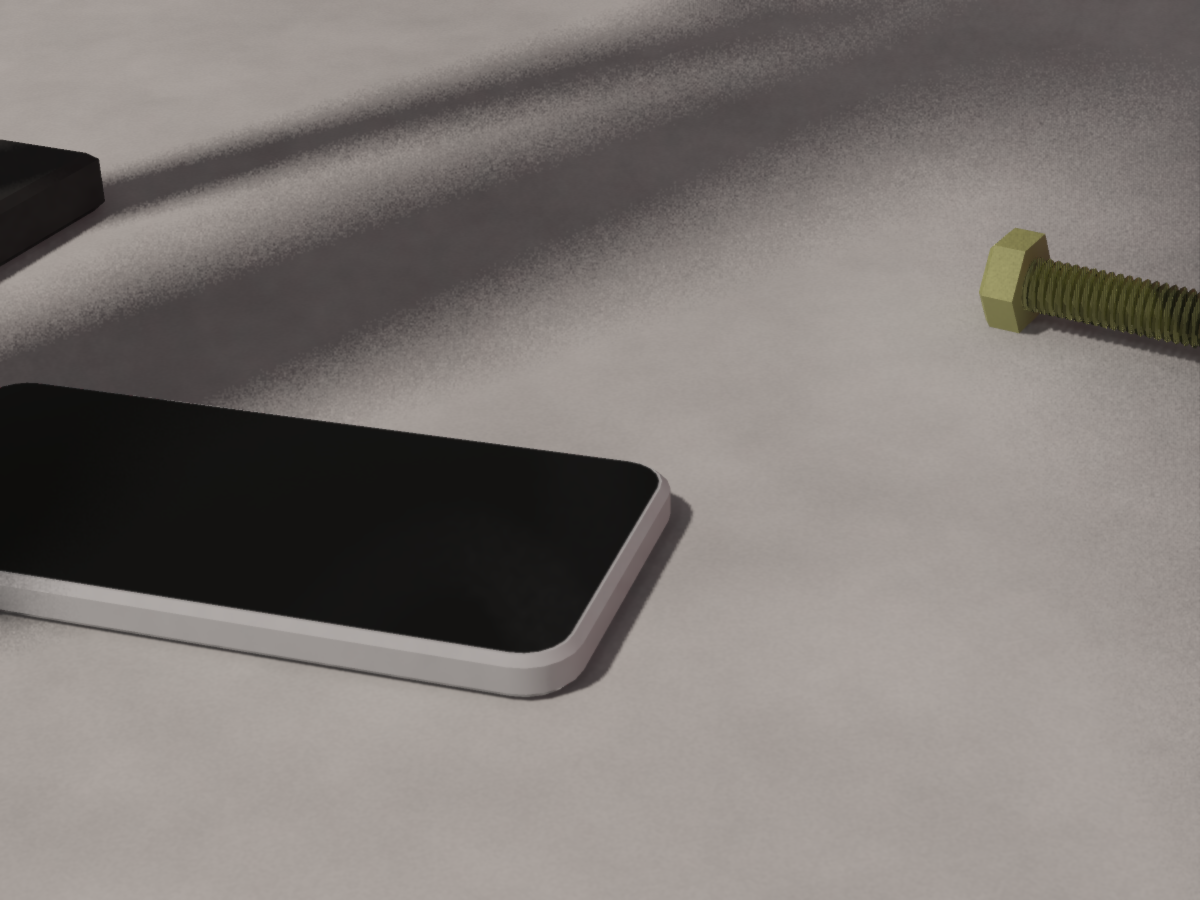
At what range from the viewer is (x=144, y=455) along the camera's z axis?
0.41 metres

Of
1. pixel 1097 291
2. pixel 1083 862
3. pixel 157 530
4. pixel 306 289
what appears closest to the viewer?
pixel 1083 862

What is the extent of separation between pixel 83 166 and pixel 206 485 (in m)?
0.16

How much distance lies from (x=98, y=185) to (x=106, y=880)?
0.845 feet

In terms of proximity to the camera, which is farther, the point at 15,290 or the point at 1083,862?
the point at 15,290

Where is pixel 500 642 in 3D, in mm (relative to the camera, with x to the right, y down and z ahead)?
(-16, 31, 347)

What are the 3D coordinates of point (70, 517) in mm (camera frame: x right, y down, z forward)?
(-93, 12, 385)

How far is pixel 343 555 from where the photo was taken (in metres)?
0.37

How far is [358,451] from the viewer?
40.4cm

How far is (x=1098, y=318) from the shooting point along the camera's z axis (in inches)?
17.66

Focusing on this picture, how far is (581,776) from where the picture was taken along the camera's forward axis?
32.9 centimetres

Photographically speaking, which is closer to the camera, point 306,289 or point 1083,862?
point 1083,862

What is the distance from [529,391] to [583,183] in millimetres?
113

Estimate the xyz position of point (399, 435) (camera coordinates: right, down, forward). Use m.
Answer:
(-0.038, -0.003, 0.409)

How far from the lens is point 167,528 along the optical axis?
381 millimetres

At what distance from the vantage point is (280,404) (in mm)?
440

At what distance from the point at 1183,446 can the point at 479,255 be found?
0.17 metres

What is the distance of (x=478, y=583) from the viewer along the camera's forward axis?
0.36m

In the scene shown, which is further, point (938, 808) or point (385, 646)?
point (385, 646)

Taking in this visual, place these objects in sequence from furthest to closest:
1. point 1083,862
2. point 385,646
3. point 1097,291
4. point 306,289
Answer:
point 306,289, point 1097,291, point 385,646, point 1083,862

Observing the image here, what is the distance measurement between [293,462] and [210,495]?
18 millimetres

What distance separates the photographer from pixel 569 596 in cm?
35.8
